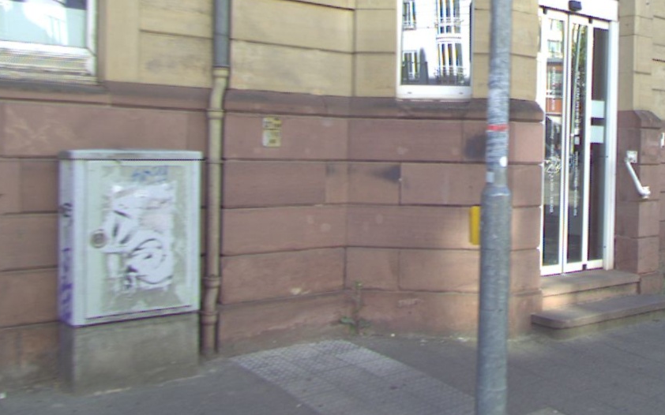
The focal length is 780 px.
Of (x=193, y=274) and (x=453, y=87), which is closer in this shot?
(x=193, y=274)

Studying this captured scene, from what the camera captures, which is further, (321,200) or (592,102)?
(592,102)

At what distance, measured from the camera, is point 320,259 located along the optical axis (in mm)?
5921

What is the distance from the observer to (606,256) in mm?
6969

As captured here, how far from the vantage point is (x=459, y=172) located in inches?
231

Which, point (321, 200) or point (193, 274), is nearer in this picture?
point (193, 274)

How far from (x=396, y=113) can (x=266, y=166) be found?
3.53ft

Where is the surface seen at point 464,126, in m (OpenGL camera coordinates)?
(1.00, 0.58, -5.81)

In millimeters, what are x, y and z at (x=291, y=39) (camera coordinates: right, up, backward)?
(-287, 1185, -5740)

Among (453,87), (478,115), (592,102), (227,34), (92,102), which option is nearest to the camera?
(92,102)

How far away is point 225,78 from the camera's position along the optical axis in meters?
5.47

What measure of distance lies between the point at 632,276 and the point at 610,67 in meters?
1.81

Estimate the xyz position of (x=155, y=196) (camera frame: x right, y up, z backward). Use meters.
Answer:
(-1.04, 0.07, -4.87)

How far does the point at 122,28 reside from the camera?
516 cm

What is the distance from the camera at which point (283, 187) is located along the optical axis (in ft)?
18.7

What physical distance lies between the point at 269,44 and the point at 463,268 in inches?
83.9

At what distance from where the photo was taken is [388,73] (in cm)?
597

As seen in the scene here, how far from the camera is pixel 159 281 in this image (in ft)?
16.1

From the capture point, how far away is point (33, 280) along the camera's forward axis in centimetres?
492

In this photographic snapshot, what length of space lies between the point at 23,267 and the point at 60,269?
203 mm

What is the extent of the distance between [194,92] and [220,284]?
126cm

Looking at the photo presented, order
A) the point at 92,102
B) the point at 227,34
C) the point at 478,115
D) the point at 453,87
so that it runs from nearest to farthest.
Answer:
the point at 92,102, the point at 227,34, the point at 478,115, the point at 453,87

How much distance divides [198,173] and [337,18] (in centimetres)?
174
